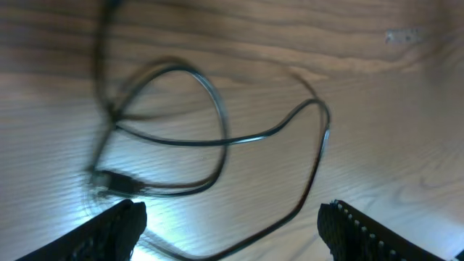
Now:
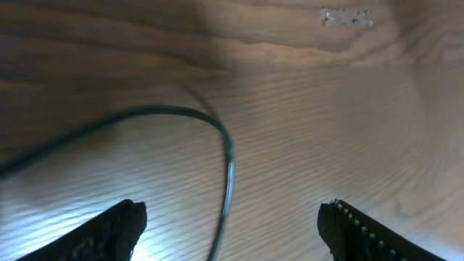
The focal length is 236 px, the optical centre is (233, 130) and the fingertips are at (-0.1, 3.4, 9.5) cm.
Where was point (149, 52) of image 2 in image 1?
[293, 65]
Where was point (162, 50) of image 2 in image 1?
[298, 64]
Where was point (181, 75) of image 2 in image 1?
[305, 78]
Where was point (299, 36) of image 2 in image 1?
[371, 52]
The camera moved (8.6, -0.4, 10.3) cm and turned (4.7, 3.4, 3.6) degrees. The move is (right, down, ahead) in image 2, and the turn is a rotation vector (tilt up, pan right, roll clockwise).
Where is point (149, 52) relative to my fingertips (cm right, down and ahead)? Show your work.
In image 1: (293, 65)
Lens distortion: small
Corrected for the turn = (293, 65) rotated by (-4.7, -3.4, -3.6) degrees = (274, 83)
Disparity in x = 274 − 149 = 125 px
Pixels from centre = 274 − 233 = 41 px
Depth = (focal length × move right − pixels from centre × move ahead) / disparity = (236 × 8.6 − 41 × 10.3) / 125 = (2029.6 − 422.3) / 125 = 1607.3 / 125 = 12.9 cm
Right of the camera = (x − centre x) × depth / focal length = (149 − 233) × 12.9 / 236 = -4.6 cm
Down from the camera = (y − centre y) × depth / focal length = (52 − 130) × 12.9 / 236 = -4.3 cm
Offset = (right, down, depth) − fingertips = (-4.6, -4.3, 12.9) − (-0.1, 3.4, 9.5) = (-4.5, -7.7, 3.4) cm
Between the fingers? no
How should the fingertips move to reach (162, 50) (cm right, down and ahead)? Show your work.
In image 1: (298, 64)
Lens distortion: small
Corrected for the turn = (298, 64) rotated by (-4.7, -3.4, -3.6) degrees = (279, 82)
Disparity in x = 279 − 162 = 117 px
Pixels from centre = 279 − 233 = 46 px
Depth = (focal length × move right − pixels from centre × move ahead) / disparity = (236 × 8.6 − 46 × 10.3) / 117 = (2029.6 − 473.8) / 117 = 1555.8 / 117 = 13.3 cm
Right of the camera = (x − centre x) × depth / focal length = (162 − 233) × 13.3 / 236 = -4.0 cm
Down from the camera = (y − centre y) × depth / focal length = (50 − 130) × 13.3 / 236 = -4.5 cm
Offset = (right, down, depth) − fingertips = (-4.0, -4.5, 13.3) − (-0.1, 3.4, 9.5) = (-3.9, -7.9, 3.8) cm
Between the fingers? no
